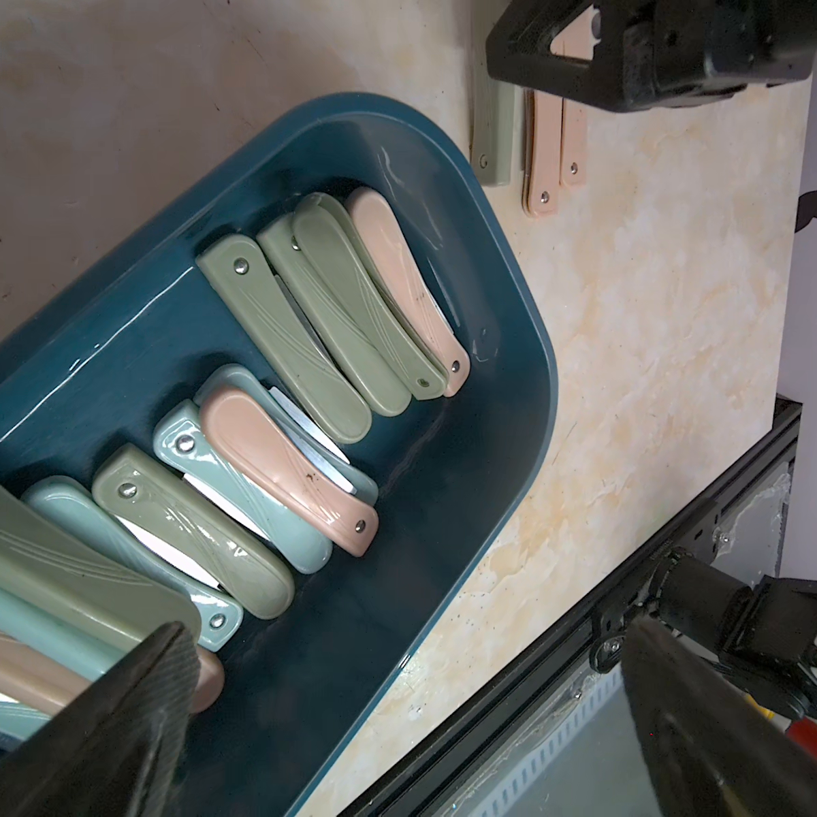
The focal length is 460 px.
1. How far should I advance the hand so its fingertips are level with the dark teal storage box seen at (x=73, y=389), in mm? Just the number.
78
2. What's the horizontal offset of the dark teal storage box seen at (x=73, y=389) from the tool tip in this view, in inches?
left 4.4
